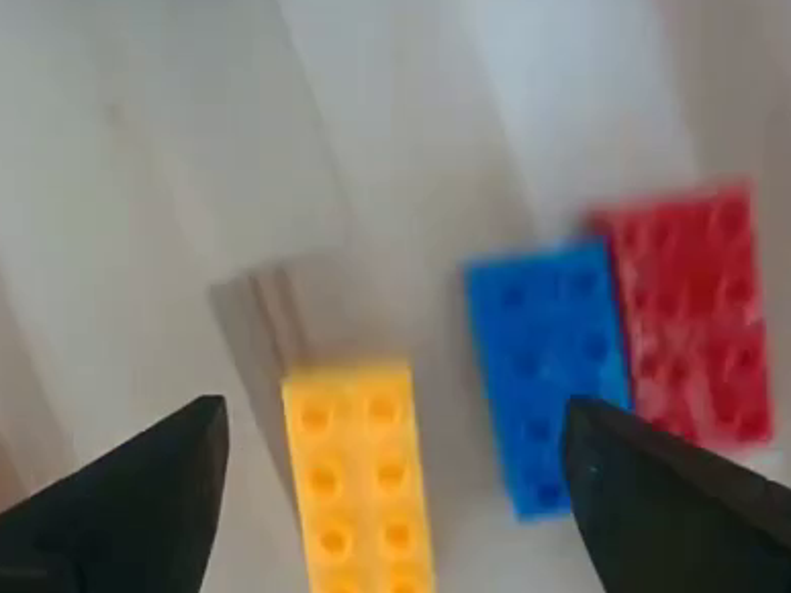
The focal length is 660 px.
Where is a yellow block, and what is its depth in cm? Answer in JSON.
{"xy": [350, 409], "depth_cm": 15.9}
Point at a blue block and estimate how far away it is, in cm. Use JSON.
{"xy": [540, 297], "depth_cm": 15.3}
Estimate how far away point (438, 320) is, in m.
0.173
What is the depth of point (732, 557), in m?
0.066
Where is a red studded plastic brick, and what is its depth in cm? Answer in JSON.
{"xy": [681, 236], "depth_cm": 14.9}
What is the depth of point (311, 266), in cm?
17.2
